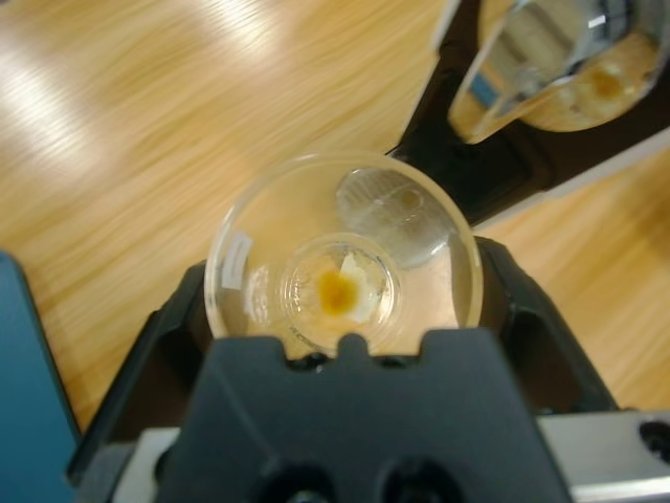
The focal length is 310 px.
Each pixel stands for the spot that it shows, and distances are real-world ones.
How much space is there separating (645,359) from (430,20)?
1.189 ft

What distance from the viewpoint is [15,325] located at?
223 millimetres

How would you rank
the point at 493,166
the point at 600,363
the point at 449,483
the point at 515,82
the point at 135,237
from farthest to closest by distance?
the point at 600,363 → the point at 135,237 → the point at 493,166 → the point at 515,82 → the point at 449,483

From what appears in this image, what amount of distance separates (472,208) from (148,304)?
0.243 metres

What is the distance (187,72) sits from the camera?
10.25 inches

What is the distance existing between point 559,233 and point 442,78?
0.627 ft

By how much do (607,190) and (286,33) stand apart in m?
0.324

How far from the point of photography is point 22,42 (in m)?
0.250

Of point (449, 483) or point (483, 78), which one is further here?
point (483, 78)

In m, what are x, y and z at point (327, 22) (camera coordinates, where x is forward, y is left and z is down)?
(0.278, 0.014, -0.224)

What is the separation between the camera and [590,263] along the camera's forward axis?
0.895 feet

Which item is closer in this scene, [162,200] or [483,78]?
[483,78]

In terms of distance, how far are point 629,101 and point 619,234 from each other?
0.242 metres

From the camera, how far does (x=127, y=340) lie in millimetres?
232

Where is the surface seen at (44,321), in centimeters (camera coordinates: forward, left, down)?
(22.8, 22.2, 3.7)

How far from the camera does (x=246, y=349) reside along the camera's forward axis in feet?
0.188

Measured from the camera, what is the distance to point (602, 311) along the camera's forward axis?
0.880 ft

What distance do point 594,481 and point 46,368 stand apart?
0.311m

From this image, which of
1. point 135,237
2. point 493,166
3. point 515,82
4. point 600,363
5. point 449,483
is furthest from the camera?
point 600,363

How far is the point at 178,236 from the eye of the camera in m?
0.244

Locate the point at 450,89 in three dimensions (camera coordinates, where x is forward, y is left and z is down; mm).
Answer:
(164, -57, -96)

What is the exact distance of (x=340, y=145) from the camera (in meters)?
0.265
